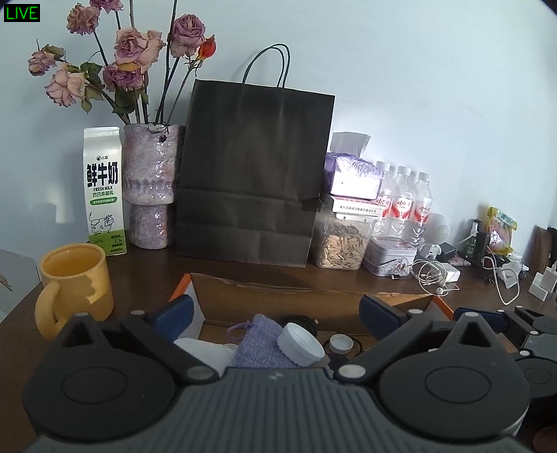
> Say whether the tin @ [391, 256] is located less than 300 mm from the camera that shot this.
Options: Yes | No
No
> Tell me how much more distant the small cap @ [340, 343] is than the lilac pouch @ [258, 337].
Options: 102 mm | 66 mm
102 mm
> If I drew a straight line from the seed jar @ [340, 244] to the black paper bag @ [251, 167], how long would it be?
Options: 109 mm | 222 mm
222 mm
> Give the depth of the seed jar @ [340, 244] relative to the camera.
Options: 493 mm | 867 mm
493 mm
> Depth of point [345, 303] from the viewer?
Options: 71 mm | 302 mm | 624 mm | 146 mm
302 mm
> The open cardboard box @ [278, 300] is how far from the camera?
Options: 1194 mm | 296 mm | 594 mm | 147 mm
296 mm
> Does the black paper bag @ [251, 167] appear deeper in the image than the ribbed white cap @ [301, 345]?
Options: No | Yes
Yes
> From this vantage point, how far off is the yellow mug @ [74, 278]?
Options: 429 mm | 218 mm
218 mm
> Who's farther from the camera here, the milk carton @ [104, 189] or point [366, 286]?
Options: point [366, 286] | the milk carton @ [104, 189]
point [366, 286]
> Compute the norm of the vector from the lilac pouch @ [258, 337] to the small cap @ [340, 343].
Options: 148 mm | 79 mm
148 mm
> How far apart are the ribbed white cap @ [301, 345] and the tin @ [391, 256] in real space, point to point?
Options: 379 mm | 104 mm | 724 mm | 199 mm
379 mm
